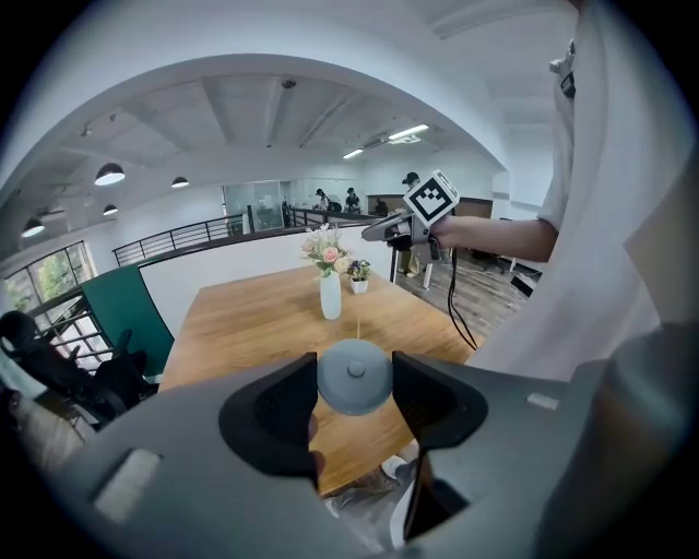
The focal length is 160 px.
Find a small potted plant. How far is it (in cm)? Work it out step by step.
Pixel: (357, 271)
Edges: (358, 260), (358, 293)
Apparent span = 293 - 260 = 33 px
True span ≈ 14.6 cm
Depth = focal length · true span / apparent span = 160 · 14.6 / 33 = 70.8 cm
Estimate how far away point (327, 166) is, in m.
5.315
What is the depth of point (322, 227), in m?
0.494
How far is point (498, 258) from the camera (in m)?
3.363
